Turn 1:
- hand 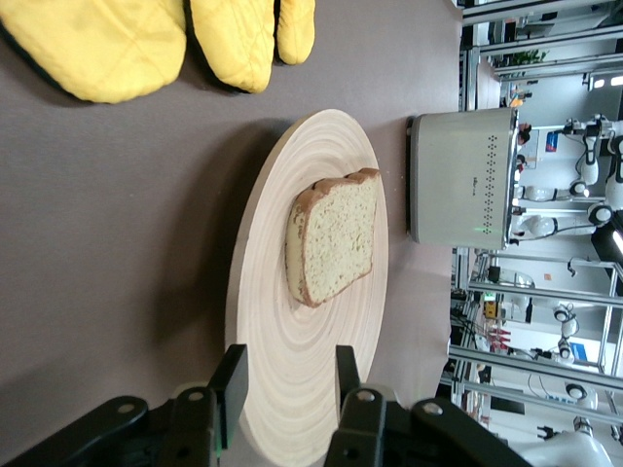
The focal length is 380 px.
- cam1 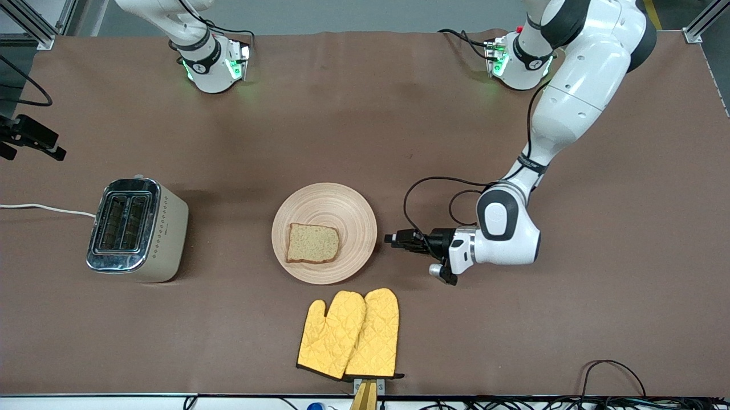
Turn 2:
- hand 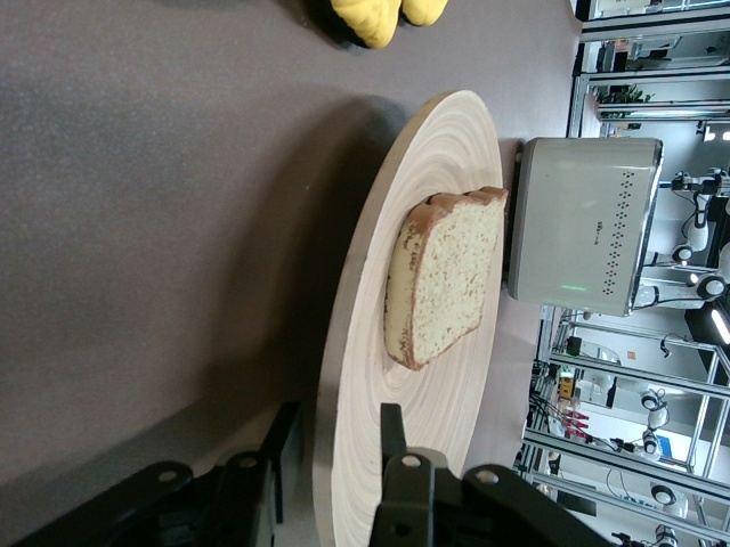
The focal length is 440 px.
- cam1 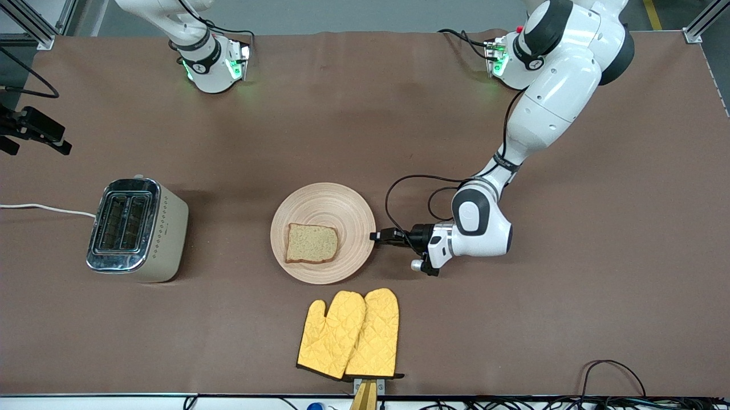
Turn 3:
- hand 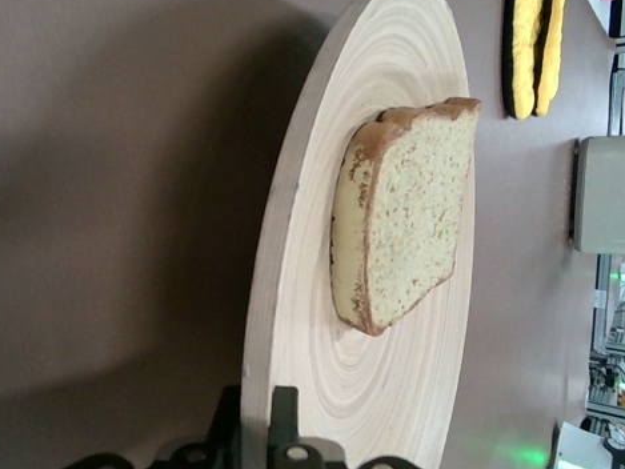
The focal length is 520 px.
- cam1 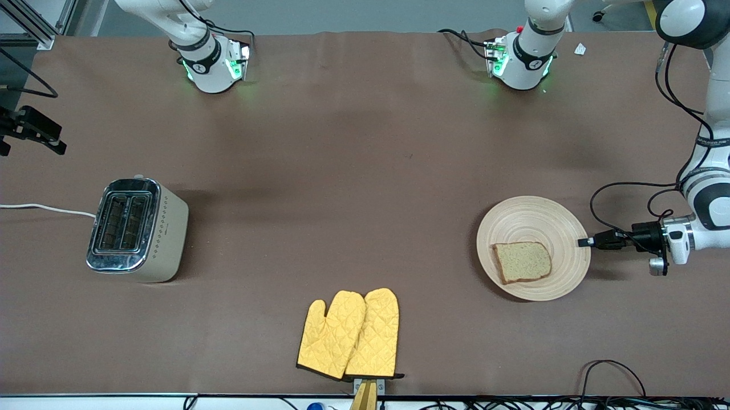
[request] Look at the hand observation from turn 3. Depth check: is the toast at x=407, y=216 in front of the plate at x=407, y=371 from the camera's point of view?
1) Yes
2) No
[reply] 1
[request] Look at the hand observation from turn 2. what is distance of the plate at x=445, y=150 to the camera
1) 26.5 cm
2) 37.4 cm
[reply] 1
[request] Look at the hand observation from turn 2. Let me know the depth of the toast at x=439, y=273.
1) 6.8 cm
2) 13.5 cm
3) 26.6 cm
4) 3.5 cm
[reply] 3
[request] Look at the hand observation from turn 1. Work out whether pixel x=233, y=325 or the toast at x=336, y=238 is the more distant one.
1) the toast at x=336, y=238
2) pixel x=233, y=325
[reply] 1
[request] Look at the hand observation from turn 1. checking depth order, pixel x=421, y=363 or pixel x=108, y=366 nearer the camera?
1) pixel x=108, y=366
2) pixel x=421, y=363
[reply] 1
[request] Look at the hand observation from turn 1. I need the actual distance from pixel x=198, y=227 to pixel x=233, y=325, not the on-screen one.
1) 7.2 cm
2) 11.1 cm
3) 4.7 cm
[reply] 1
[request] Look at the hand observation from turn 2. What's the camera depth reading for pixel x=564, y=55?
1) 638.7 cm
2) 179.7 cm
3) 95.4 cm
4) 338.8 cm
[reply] 3
